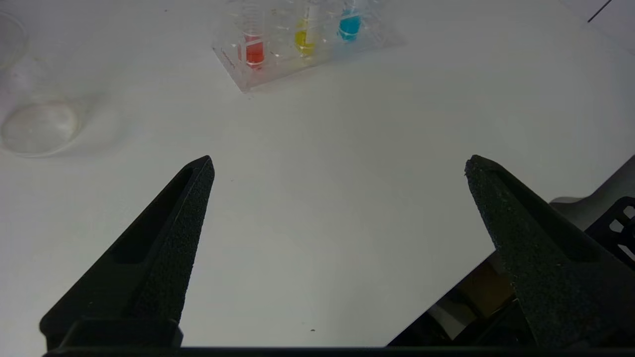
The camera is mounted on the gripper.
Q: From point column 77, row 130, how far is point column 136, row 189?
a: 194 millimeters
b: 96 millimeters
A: b
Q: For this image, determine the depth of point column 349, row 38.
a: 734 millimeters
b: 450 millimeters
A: b
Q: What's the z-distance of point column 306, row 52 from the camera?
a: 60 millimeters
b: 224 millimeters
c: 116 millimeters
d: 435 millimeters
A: d
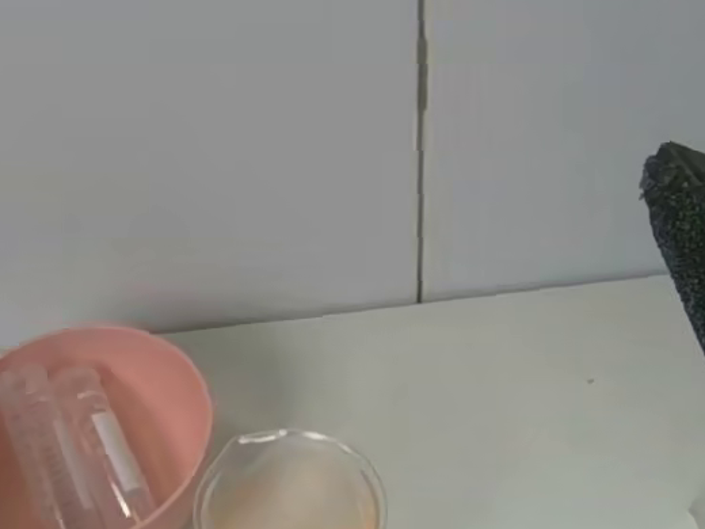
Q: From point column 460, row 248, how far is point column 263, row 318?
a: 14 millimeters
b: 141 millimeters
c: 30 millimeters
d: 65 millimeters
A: b
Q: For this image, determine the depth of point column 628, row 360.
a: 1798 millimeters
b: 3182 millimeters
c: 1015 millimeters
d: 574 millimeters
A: d
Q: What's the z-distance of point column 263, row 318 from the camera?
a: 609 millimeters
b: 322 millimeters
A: a
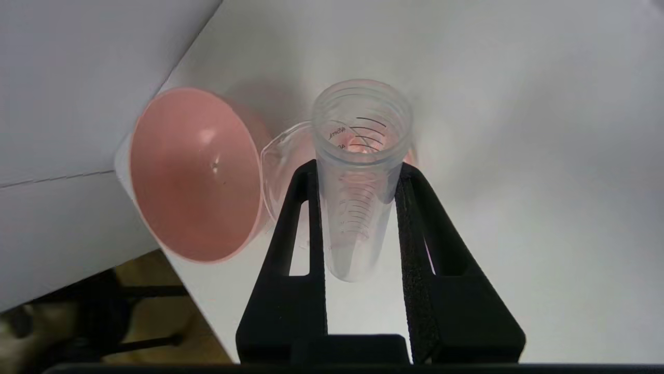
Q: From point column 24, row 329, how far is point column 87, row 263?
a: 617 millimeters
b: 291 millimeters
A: b
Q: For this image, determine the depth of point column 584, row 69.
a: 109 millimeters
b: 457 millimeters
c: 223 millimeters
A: c
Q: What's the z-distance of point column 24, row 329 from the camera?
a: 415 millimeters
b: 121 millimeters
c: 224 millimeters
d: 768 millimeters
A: d
